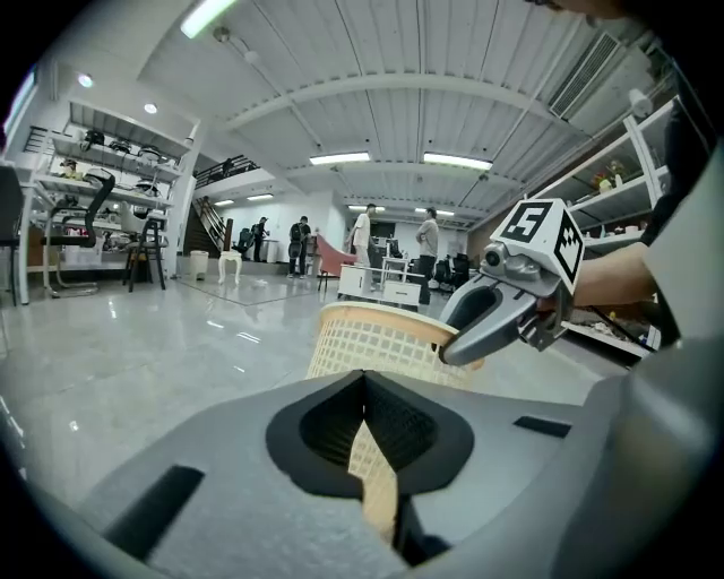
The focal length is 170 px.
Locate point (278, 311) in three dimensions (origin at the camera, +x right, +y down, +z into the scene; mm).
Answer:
(-623, 194, 1217)

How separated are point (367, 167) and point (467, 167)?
2217mm

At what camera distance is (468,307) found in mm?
185

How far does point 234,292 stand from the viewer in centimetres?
157.8

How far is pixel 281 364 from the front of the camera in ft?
1.863

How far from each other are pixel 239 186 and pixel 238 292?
4792 mm

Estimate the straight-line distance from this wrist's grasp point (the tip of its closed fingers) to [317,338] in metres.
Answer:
0.822

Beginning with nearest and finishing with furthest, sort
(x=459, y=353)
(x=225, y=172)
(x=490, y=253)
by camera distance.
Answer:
(x=459, y=353)
(x=490, y=253)
(x=225, y=172)

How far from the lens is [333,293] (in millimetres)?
2467

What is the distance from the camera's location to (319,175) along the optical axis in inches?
160.75

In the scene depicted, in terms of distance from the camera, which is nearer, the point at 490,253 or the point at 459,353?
the point at 459,353

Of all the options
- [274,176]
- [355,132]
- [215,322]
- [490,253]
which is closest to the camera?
[490,253]

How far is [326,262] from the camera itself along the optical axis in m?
2.566

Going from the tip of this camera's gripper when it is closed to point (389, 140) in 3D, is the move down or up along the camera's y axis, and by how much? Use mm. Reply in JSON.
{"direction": "up", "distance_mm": 2779}

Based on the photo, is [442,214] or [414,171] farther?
[442,214]

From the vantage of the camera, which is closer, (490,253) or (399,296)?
(490,253)

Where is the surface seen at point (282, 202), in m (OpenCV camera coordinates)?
(-2.481, -2.634, 4.806)

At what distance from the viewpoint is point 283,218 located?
4.871 metres

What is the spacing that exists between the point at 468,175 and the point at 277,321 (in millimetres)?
4370

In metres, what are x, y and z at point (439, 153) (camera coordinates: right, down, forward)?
(1.329, -2.254, 2.305)

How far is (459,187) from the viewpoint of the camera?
12.166 feet

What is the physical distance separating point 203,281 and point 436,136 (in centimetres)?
430.1

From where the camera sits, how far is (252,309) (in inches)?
45.39

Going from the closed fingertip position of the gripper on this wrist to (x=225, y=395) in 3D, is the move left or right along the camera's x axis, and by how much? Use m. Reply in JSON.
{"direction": "left", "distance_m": 0.381}

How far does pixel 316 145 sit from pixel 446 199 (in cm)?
388.0

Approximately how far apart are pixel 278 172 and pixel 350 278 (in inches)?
153.40

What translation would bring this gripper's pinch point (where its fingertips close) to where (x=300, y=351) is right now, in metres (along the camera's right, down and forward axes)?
(-0.273, 0.232, 0.588)
